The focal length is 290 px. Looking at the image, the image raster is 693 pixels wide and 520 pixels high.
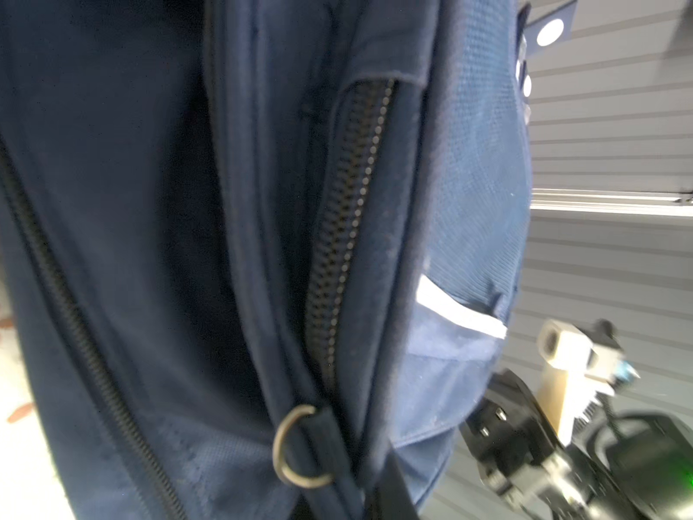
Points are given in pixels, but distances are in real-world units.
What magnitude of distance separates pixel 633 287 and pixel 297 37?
85.5cm

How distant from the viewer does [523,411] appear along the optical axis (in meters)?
0.244

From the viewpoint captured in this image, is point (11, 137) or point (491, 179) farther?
point (491, 179)

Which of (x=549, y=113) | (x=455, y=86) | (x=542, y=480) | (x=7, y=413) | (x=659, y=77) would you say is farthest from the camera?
(x=549, y=113)

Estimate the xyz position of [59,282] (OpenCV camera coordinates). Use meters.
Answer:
(-0.079, 0.006, 0.081)

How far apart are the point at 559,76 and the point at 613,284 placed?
0.451 metres

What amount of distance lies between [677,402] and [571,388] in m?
0.561

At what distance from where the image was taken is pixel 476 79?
0.249 ft

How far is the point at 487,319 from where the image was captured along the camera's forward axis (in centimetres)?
14.4

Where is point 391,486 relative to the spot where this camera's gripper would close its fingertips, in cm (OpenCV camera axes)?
(0.9, -0.5, -3.1)

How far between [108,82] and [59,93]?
0.037ft

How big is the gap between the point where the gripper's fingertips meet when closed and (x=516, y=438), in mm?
228

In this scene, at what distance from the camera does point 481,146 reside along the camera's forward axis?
9.7 centimetres

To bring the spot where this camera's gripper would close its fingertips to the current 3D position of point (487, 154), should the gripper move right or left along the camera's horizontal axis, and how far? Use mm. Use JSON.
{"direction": "right", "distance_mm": 50}

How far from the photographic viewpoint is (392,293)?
6.8 centimetres

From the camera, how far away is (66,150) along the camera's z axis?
75 mm

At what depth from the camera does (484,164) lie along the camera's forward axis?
0.104 meters

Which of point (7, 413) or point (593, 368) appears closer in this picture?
point (7, 413)

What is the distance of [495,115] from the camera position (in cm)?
9.8

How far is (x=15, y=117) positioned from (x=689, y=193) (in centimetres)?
96.6

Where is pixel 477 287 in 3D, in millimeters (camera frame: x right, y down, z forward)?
(60, 12, 133)

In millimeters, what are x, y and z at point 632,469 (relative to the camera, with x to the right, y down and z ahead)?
(233, 159, 234)

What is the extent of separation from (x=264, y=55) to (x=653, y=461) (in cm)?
36.3

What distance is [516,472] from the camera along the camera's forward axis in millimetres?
235

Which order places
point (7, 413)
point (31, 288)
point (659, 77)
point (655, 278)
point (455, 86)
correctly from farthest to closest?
point (655, 278)
point (659, 77)
point (7, 413)
point (31, 288)
point (455, 86)

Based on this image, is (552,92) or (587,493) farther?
(552,92)

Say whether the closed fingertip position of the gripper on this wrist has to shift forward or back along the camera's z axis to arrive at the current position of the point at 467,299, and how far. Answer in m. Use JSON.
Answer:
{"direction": "forward", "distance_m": 0.034}
